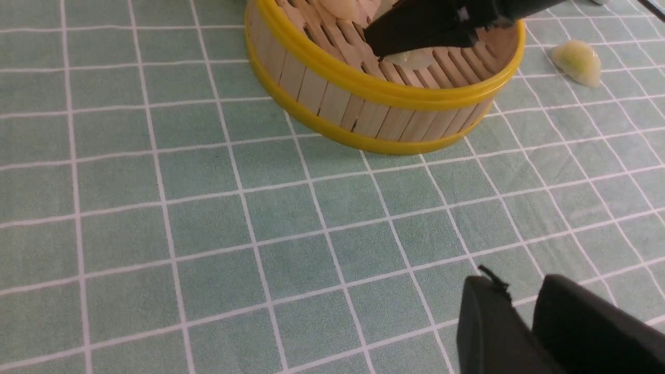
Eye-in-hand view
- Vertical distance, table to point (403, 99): 59 mm.
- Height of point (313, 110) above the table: 19 mm.
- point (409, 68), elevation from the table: 31 mm.
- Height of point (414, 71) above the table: 30 mm.
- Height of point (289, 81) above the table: 29 mm.
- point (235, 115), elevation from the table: 0 mm.
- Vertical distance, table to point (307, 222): 0 mm.
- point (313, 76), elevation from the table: 49 mm.
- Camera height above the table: 268 mm.
